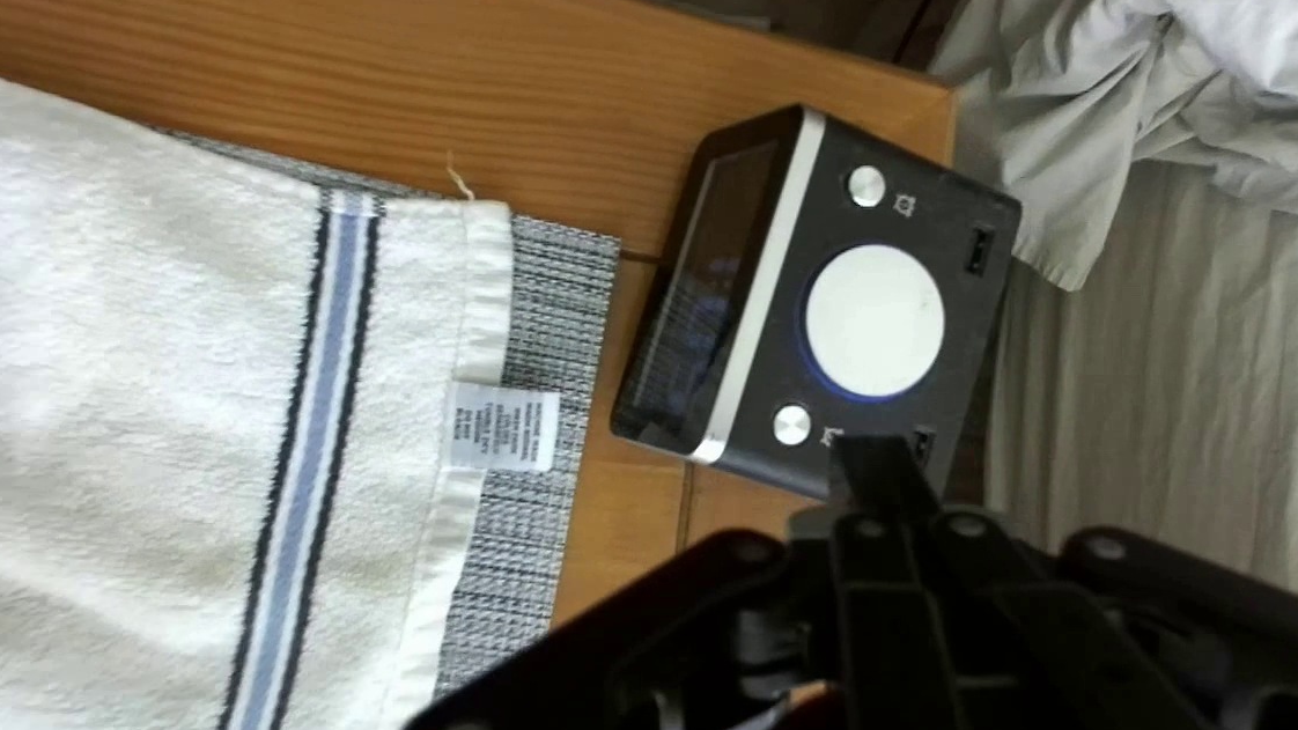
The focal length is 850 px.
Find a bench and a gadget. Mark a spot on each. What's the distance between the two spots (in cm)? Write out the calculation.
Bench: pixel (530, 95), depth ≈ 25.6 cm
Gadget: pixel (802, 299), depth ≈ 21.0 cm
Difference in the image plane ≈ 10.2 cm
Depth difference = 25.6 - 21.0 = 4.6 cm
Straight-line distance = sqrt(difference in the image plane^2 + depth difference^2) = sqrt(10.2^2 + 4.6^2) = 11.2 cm
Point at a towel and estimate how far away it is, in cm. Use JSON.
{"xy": [184, 430], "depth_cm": 23.0}
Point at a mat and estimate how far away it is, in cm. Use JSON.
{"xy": [552, 338], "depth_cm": 26.0}
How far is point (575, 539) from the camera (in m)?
0.267
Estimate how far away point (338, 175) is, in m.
0.241
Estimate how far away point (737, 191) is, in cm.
22.8
